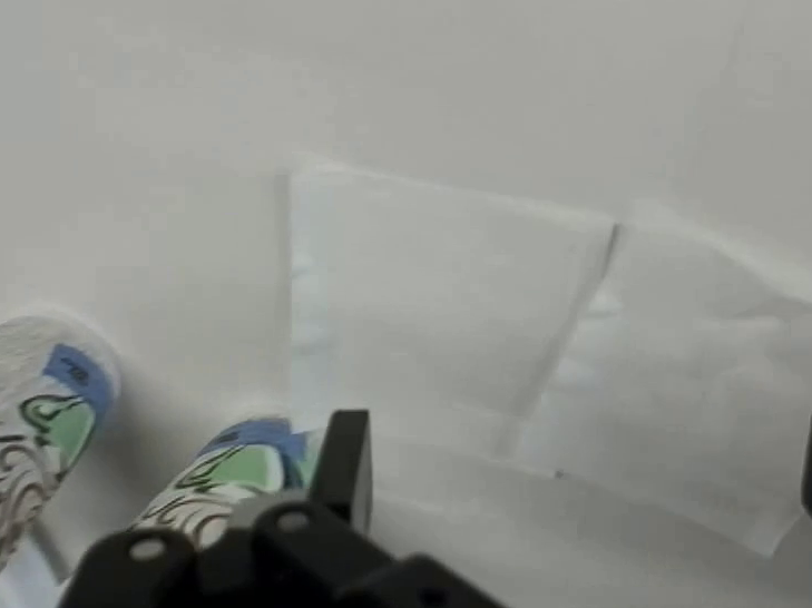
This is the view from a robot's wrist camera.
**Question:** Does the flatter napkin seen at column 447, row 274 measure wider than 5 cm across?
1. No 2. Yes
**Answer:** 2

